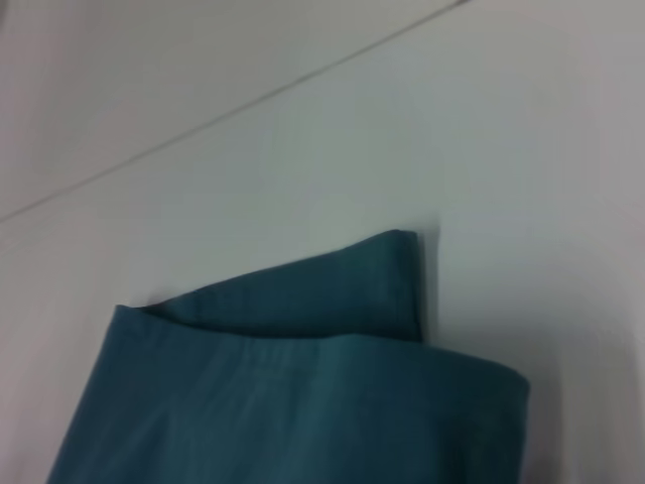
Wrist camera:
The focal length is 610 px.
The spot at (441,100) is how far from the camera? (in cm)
Roughly 30.3 centimetres.
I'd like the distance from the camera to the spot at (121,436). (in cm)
Roughly 35.6 centimetres.
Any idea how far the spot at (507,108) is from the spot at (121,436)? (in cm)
Roughly 27.6 centimetres.
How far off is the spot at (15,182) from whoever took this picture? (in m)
Roughly 0.640 metres.
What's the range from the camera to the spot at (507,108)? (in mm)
Roughly 276 millimetres.
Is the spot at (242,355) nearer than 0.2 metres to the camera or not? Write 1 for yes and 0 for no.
0
